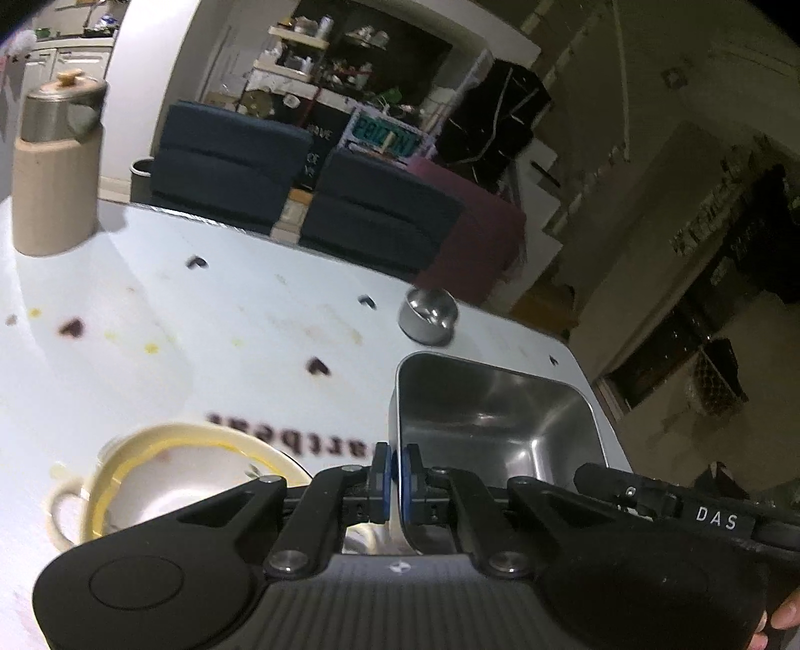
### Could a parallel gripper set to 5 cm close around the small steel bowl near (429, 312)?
No.

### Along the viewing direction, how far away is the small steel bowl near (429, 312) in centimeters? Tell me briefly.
Roughly 56.6 cm.

